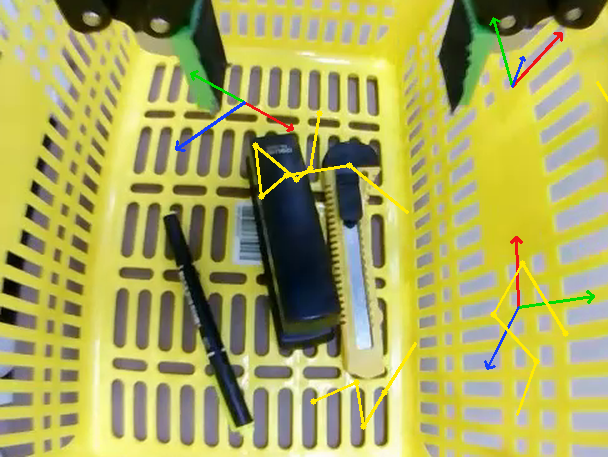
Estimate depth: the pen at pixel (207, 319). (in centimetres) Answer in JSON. {"answer_cm": 24.7}
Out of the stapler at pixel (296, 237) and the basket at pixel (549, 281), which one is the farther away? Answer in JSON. {"answer": "stapler"}
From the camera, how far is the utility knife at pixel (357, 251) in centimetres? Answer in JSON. {"answer_cm": 27.4}
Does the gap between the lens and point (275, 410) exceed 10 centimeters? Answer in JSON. {"answer": true}
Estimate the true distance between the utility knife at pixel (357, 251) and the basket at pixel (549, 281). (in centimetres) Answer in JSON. {"answer_cm": 12.8}
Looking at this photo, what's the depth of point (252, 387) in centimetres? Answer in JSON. {"answer_cm": 24.8}
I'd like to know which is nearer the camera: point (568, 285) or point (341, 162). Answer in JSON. {"answer": "point (568, 285)"}
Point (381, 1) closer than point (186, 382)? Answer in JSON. {"answer": false}
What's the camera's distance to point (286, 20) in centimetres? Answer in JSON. {"answer_cm": 30.8}
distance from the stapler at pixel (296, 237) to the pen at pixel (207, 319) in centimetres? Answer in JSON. {"answer_cm": 6.7}
